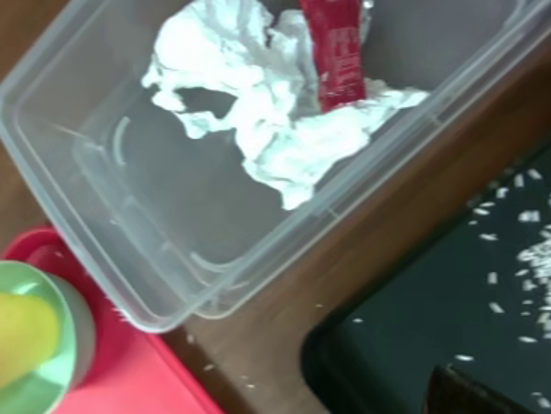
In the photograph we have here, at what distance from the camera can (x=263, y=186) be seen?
329 millimetres

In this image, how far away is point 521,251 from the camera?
29.9 centimetres

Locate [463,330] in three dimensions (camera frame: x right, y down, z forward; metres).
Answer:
(0.110, 0.074, 0.300)

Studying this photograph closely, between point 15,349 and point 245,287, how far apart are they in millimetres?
159

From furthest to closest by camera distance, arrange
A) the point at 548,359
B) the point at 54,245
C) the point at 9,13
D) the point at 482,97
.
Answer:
1. the point at 9,13
2. the point at 54,245
3. the point at 482,97
4. the point at 548,359

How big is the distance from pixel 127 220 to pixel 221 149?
0.089 meters

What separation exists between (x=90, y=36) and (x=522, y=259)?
29.3cm

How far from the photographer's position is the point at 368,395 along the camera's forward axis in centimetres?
30.6

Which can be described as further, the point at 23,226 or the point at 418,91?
the point at 23,226

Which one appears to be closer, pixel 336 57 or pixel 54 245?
pixel 336 57

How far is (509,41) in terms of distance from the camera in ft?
0.891

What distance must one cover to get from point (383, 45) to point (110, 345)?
28.8cm

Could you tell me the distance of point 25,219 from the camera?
0.372 meters

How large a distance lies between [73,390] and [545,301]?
1.012 feet

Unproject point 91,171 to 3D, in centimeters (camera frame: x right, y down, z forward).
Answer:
(-14.3, -2.8, 35.0)

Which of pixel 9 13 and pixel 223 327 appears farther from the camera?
pixel 9 13

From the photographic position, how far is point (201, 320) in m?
0.332

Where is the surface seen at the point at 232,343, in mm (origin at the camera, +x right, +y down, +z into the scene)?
(-31, 95, 326)

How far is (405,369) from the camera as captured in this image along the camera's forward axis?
0.304 m

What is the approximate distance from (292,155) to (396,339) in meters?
0.133

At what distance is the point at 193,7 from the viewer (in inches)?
11.17

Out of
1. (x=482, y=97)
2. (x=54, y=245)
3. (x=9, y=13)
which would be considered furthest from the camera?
(x=9, y=13)

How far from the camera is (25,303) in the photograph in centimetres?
31.3
